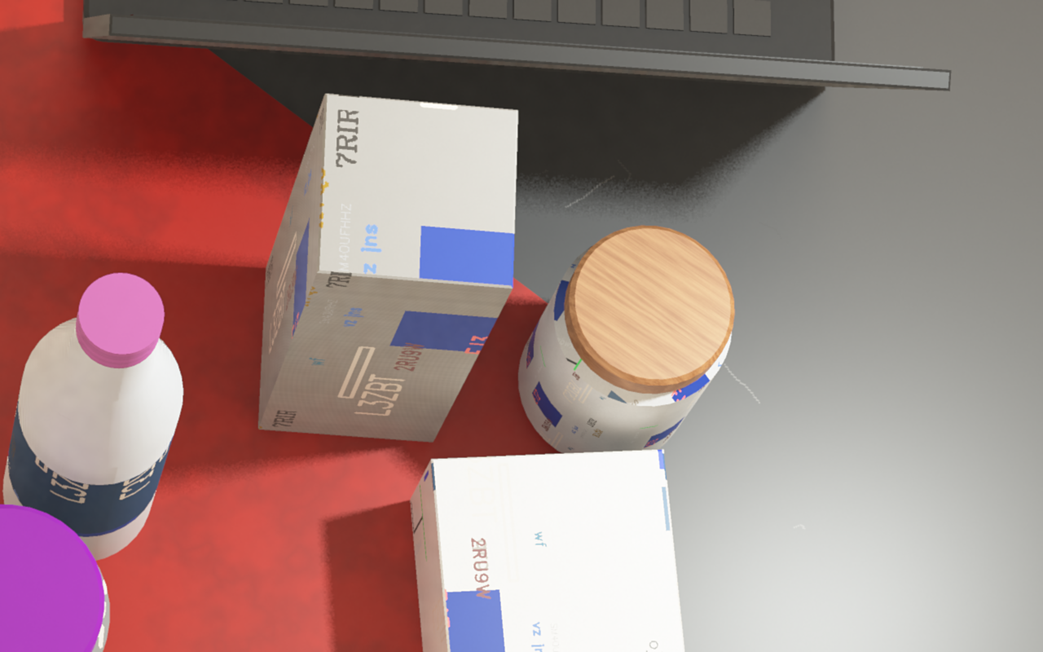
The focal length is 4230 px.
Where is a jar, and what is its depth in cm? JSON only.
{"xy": [627, 342], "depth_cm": 164.2}
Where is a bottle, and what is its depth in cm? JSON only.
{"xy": [97, 416], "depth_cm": 153.9}
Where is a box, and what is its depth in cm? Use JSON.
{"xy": [388, 266], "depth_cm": 153.8}
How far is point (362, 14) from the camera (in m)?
1.774
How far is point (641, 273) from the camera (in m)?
1.652
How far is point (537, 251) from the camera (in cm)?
176.8
